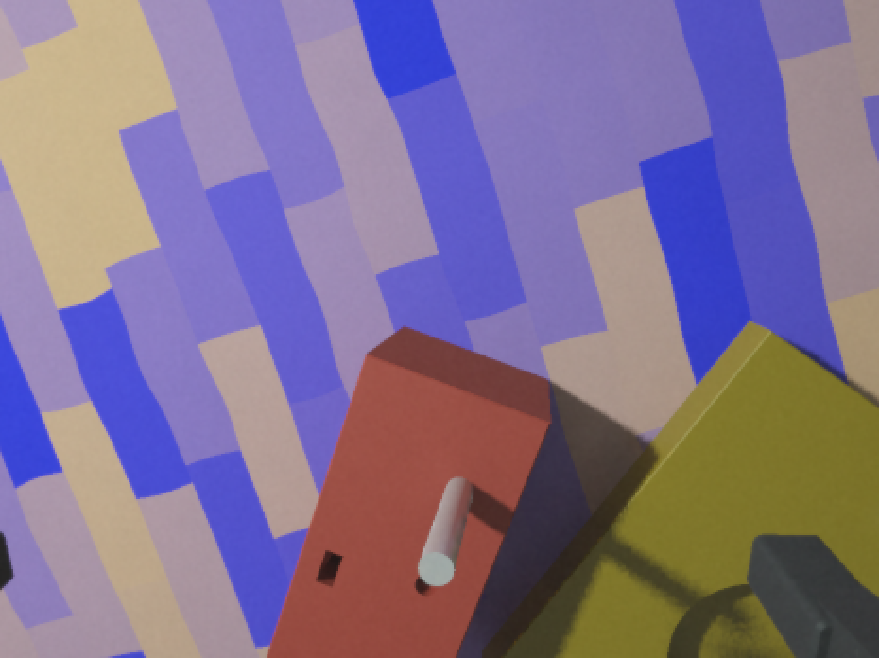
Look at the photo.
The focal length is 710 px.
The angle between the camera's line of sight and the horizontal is 79 degrees.
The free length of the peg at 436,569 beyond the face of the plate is 1.7 in.
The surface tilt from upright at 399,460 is 90 degrees.
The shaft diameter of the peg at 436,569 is 0.3 in.
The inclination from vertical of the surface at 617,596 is 90 degrees.
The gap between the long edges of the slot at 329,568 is 0.2 in.
